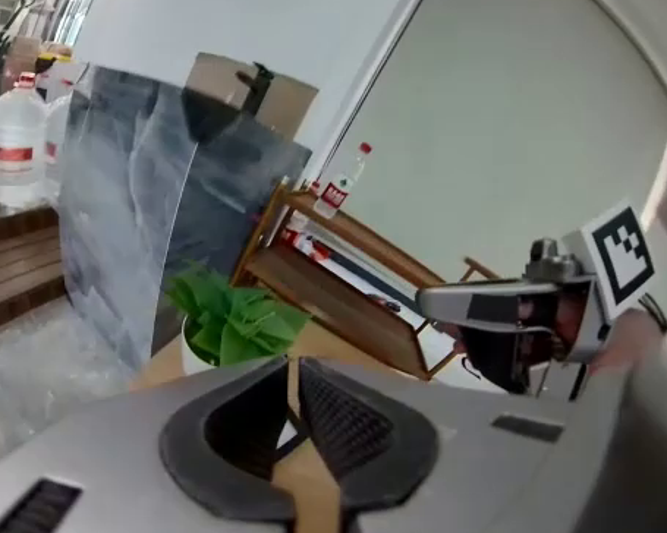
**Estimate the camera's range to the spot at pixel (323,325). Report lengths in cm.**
About 57.8 cm from the camera.

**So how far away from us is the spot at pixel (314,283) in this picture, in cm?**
It's roughly 78.0 cm from the lens.

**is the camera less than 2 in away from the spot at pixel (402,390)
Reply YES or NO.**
NO.

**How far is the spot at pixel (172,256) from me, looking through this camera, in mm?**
Looks like 316 mm.

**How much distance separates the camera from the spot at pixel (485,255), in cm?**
About 95.8 cm from the camera.

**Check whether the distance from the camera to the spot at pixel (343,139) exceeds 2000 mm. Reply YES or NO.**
NO.

